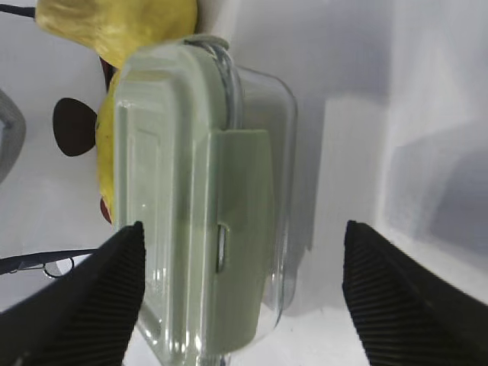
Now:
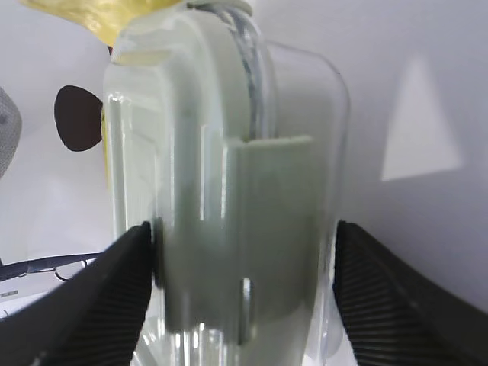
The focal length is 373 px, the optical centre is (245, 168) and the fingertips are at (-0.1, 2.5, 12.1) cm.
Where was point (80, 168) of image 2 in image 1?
[74, 171]
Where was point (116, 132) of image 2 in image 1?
[123, 131]
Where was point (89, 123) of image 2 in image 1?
[83, 130]
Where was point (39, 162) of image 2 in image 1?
[38, 165]
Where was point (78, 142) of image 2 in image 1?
[73, 148]
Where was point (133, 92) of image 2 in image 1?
[140, 100]
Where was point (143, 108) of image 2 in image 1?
[149, 112]
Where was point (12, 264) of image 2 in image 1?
[5, 258]
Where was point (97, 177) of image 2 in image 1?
[89, 179]
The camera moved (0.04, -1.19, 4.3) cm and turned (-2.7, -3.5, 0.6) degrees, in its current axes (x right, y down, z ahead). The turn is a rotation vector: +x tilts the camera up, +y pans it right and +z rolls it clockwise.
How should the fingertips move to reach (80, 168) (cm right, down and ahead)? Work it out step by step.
In image 1: (74, 171)
Lens distortion: small
With the camera's turn undone = (74, 171) rotated by (2.7, 3.5, -0.6) degrees = (101, 155)
Parallax in x = 101 - 80 = 21 px
Pixels from centre = 101 - 245 = -144 px
Depth = (focal length * move right - pixels from centre * move ahead) / parallax = (373 * 0.04 - (-144) * 4.3) / 21 = (14.92 - (-619.2)) / 21 = 634.12 / 21 = 30.2 cm
Right of the camera = (x - centre x) * depth / focal length = (80 - 245) * 30.2 / 373 = -13.4 cm
Down from the camera = (y - centre y) * depth / focal length = (168 - 168) * 30.2 / 373 = 0.0 cm
From the fingertips = (right, down, depth) - fingertips = (-13.4, 0.0, 30.2) - (-0.1, 2.5, 12.1) = (-13.3, -2.5, 18.1) cm
Would closing now pinch that exact spot? no
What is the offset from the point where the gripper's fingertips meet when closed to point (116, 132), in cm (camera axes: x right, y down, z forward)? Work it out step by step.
In image 1: (123, 131)
Lens distortion: small
With the camera's turn undone = (123, 131) rotated by (2.7, 3.5, -0.6) degrees = (147, 115)
Parallax in x = 147 - 116 = 31 px
Pixels from centre = 147 - 245 = -98 px
Depth = (focal length * move right - pixels from centre * move ahead) / parallax = (373 * 0.04 - (-98) * 4.3) / 31 = (14.92 - (-421.4)) / 31 = 436.32 / 31 = 14.1 cm
Right of the camera = (x - centre x) * depth / focal length = (116 - 245) * 14.1 / 373 = -4.9 cm
Down from the camera = (y - centre y) * depth / focal length = (132 - 168) * 14.1 / 373 = -1.4 cm
From the fingertips = (right, down, depth) - fingertips = (-4.9, -1.4, 14.1) - (-0.1, 2.5, 12.1) = (-4.8, -3.9, 2.0) cm
Would closing now pinch that exact spot? no
